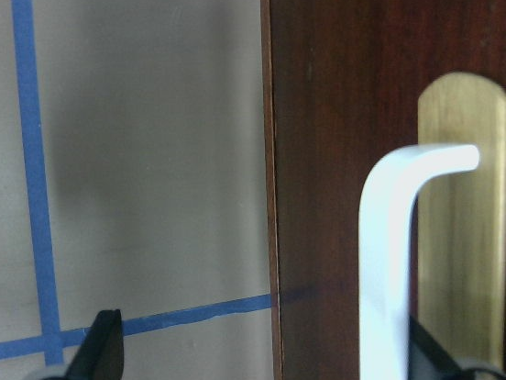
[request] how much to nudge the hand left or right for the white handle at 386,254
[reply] right: 3.8cm
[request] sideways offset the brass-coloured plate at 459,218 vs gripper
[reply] right: 6.4cm
